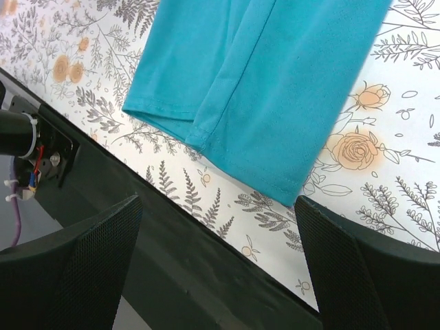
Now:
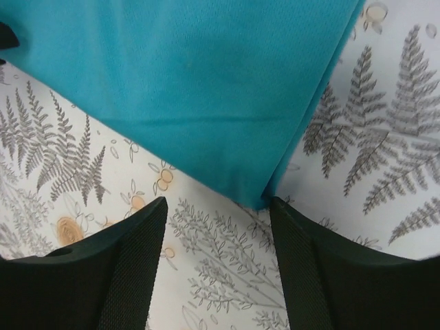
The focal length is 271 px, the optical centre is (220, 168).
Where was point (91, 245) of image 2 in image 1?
on the gripper
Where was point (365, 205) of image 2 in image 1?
out of view
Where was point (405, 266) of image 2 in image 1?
on the gripper
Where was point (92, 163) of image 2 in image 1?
out of view
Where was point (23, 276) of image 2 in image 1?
on the gripper
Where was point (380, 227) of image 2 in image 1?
out of view
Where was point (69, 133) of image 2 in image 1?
out of view
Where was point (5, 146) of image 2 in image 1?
[125, 20]
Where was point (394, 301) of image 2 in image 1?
on the gripper
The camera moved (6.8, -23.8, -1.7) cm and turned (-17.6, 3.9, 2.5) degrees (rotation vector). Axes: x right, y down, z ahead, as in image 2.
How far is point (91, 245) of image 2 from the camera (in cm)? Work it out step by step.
Match in image 1: it moves with the camera, so can't triangulate
Depth ~ 8.2 cm
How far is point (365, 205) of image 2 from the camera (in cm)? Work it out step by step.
Match in image 1: out of view, so can't triangulate
Depth ~ 13.2 cm
